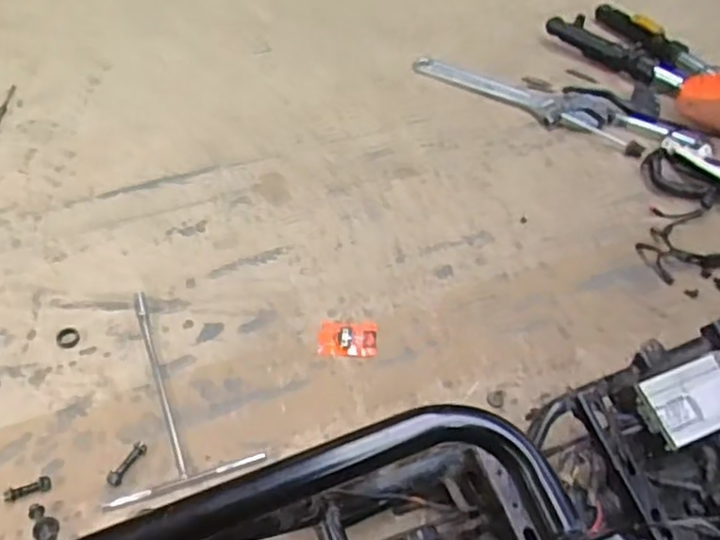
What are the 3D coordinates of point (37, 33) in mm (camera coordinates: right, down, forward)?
(-706, -518, 1408)

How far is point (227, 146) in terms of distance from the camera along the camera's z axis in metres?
1.119

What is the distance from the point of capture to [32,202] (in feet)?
3.429

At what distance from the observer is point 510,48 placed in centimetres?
132.6

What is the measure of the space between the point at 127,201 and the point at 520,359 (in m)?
0.647

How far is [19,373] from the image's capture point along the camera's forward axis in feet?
2.737

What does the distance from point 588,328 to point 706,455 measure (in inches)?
8.97

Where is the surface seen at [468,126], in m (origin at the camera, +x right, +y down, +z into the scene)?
(0.184, -0.246, 1.153)

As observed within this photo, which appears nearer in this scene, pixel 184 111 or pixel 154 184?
pixel 154 184

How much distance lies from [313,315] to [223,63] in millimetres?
647

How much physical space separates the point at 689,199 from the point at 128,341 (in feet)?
2.688

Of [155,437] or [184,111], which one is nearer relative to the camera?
[155,437]

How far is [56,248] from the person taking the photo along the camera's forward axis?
97.5 cm

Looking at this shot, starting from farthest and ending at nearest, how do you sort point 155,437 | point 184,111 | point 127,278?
point 184,111
point 127,278
point 155,437

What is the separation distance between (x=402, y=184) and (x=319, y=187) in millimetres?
130

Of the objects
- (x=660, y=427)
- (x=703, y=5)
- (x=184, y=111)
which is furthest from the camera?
(x=703, y=5)

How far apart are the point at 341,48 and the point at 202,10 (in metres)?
0.359

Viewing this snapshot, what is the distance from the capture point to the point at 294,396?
2.648 ft

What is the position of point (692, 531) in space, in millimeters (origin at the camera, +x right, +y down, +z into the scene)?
(306, 241, 638)

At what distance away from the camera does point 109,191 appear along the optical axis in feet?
3.497

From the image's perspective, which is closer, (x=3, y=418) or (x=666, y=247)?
(x=3, y=418)

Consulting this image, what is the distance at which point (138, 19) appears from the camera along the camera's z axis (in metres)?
1.427

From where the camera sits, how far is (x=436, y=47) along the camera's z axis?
4.284ft
